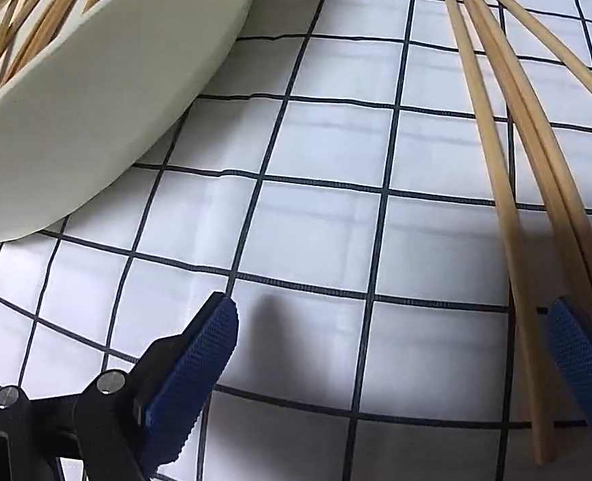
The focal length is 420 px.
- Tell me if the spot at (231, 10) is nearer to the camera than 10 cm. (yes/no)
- No.
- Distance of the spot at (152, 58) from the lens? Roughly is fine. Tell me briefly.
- 13 cm.
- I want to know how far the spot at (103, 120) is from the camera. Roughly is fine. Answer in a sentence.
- I'd estimate 13 cm.
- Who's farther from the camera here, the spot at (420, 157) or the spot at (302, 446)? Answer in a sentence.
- It would be the spot at (420, 157).
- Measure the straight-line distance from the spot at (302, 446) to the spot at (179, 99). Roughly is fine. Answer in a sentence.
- I'd say 13 cm.
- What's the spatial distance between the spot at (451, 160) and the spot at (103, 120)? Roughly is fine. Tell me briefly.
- Somewhere around 13 cm.
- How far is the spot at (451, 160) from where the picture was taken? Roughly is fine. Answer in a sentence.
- The depth is 15 cm.
